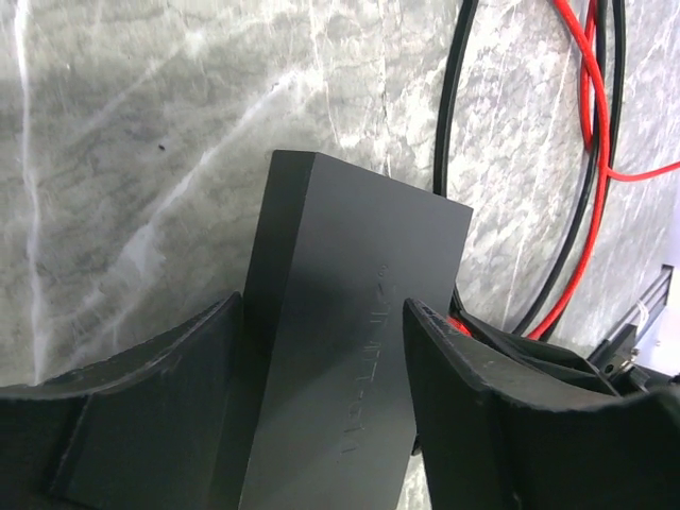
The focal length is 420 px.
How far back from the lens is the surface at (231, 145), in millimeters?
~139 millimeters
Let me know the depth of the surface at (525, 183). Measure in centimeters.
~28.1 centimeters
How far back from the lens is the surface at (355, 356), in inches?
~6.5 inches
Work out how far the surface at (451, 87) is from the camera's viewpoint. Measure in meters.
~0.204 meters
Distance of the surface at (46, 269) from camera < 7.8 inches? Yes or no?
Yes
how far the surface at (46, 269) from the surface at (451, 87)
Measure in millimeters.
~185 millimeters
